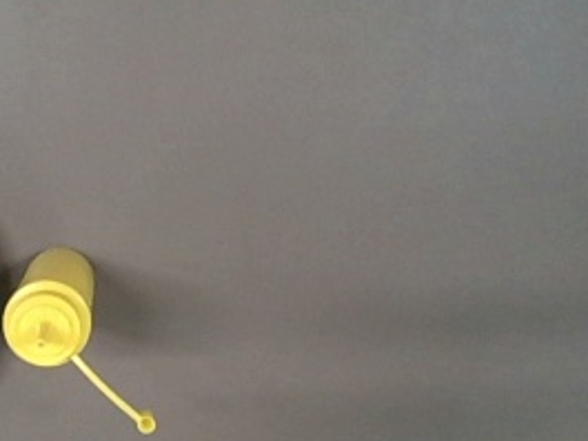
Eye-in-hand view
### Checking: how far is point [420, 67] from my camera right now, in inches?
24.4 inches

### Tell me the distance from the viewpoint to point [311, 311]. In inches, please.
24.5 inches

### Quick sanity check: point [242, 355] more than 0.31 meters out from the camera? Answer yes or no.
yes

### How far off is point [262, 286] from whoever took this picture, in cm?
61.4 centimeters

